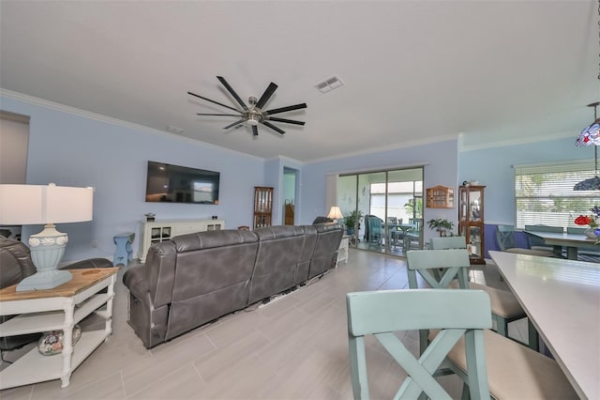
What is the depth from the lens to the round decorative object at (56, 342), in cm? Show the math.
Edge pixels: (37, 346), (81, 336)
Physical size parallel to the image plane: about 30.5 cm
Size in the image = sqrt((81 - 37)^2 + (346 - 336)^2) = 45 px
Focal length: about 200 px
Depth = focal length * physical size / size in the image = 200 * 30.5 / 45 = 135.6 cm
